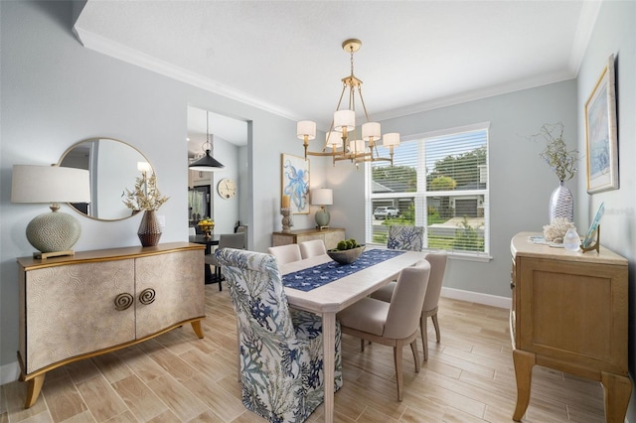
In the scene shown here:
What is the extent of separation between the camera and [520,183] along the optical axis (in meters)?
3.32

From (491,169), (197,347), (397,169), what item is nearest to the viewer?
(197,347)

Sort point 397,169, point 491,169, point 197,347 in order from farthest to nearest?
point 397,169 → point 491,169 → point 197,347

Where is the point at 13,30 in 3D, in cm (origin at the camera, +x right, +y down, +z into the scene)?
(-229, -137, 208)

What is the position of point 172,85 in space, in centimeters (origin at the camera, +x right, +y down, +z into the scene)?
(-157, -135, 297)

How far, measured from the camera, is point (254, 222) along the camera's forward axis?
3.85m

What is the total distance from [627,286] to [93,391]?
319cm

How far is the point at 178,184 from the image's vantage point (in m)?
3.00

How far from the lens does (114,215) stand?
2.55m

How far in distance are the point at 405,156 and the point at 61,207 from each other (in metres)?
4.05

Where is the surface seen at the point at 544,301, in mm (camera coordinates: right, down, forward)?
(1217, 484, 1485)

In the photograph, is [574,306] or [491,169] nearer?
[574,306]

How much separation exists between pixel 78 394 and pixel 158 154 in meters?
2.09

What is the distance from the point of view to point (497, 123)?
346cm

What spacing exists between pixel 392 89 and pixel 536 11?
61.8 inches

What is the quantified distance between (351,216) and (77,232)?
361 centimetres

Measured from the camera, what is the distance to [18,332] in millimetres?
2102

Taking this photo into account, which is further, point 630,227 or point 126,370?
point 126,370

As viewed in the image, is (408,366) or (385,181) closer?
(408,366)

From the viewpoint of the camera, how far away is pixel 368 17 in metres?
2.13

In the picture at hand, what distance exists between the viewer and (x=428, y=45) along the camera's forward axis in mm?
2502

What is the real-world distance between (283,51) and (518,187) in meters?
3.09

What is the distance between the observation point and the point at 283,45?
8.20 feet
